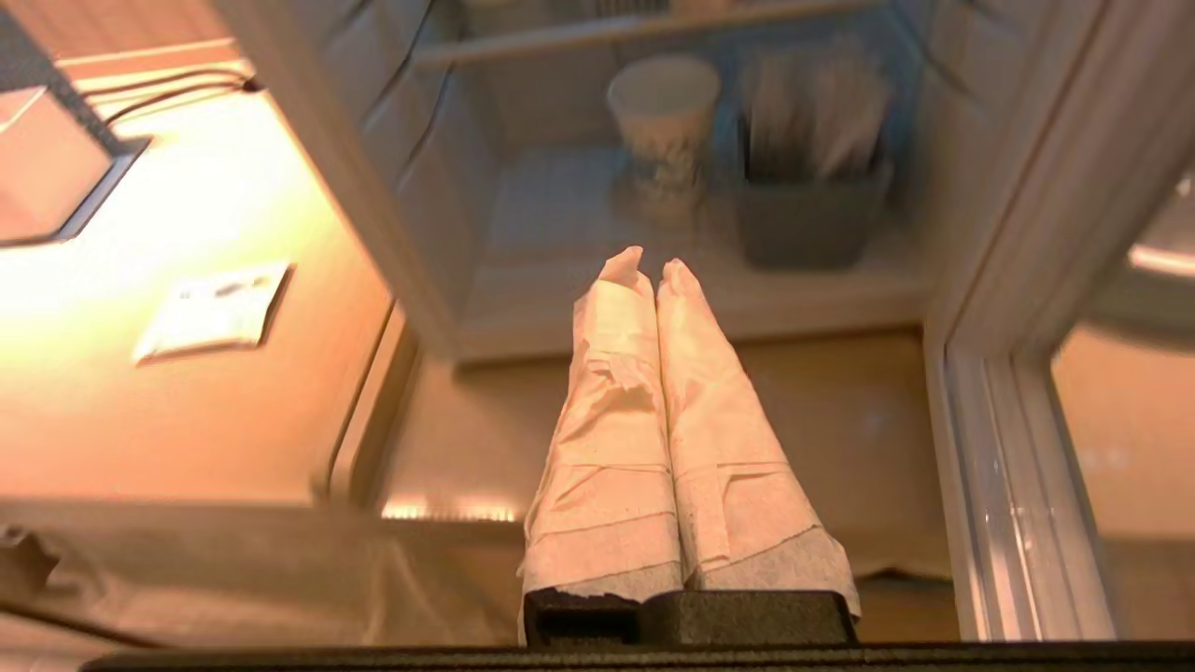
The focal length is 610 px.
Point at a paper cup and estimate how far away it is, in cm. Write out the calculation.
Position in the image: (661, 96)
Opposite edges: (647, 196), (669, 55)
Size in pixels = √((669 − 647)² + (196 − 55)²) = 143 px
Actual size ≈ 9.7 cm
Distance from the camera = focal length × actual size / size in pixels = 610 × 9.7 / 143 = 41.4 cm
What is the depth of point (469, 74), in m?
0.457
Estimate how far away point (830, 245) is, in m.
0.380
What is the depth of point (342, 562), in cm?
82.8
